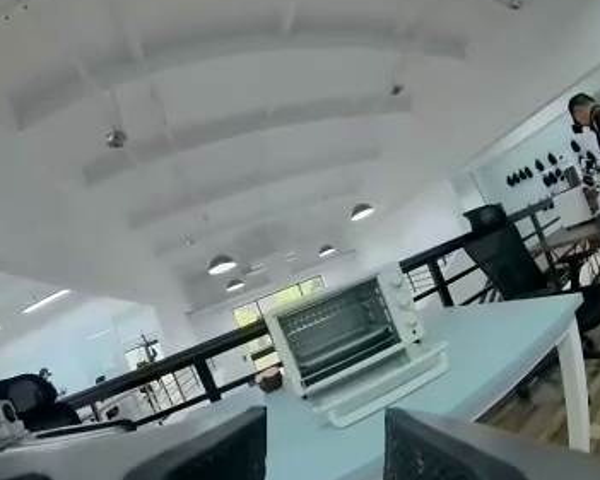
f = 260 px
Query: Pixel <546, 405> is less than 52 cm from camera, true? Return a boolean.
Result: false
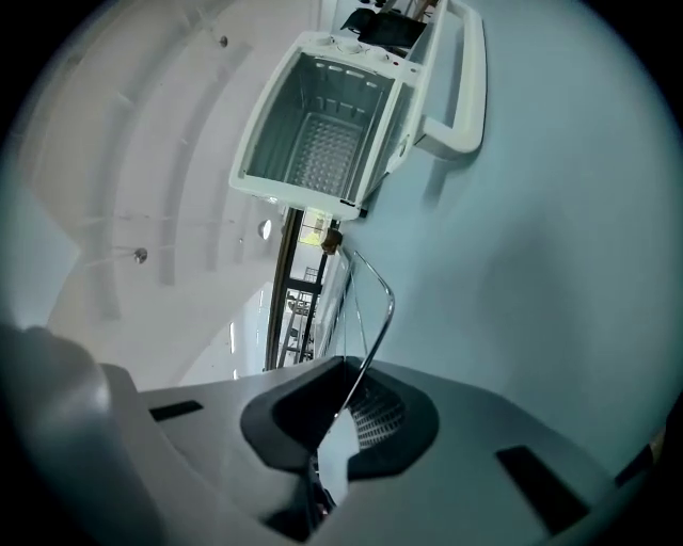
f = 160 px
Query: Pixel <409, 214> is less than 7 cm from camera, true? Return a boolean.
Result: false
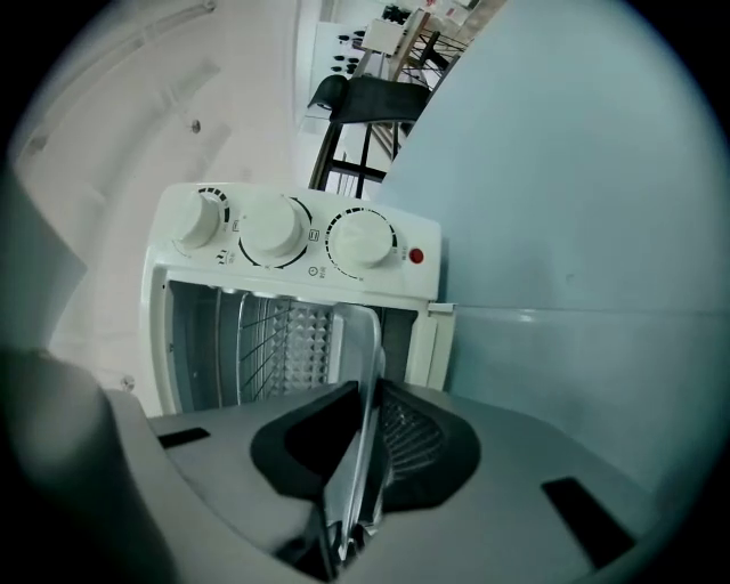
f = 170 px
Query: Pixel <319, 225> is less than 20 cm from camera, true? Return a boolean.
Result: true
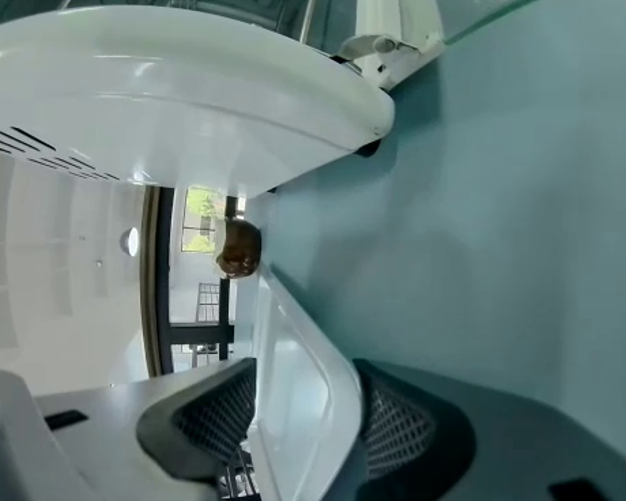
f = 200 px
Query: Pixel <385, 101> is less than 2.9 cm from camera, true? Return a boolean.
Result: false
